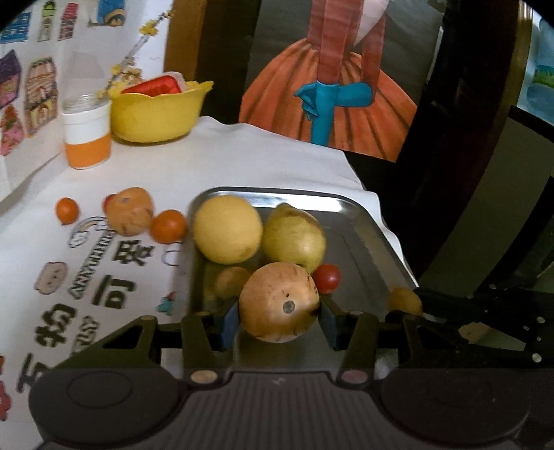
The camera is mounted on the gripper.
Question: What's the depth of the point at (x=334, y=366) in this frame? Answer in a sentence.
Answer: The estimated depth of the point at (x=334, y=366) from the camera is 0.159 metres.

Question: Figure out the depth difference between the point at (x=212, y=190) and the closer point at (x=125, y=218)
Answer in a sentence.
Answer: The point at (x=212, y=190) sits deeper in the scene than the point at (x=125, y=218), by 0.086 metres.

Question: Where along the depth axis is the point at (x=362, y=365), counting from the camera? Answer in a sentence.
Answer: From where the picture was taken, the point at (x=362, y=365) is about 0.064 metres away.

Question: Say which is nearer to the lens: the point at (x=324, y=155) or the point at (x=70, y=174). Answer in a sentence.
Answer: Weighing the point at (x=324, y=155) against the point at (x=70, y=174) for camera distance, the nearer is the point at (x=70, y=174).

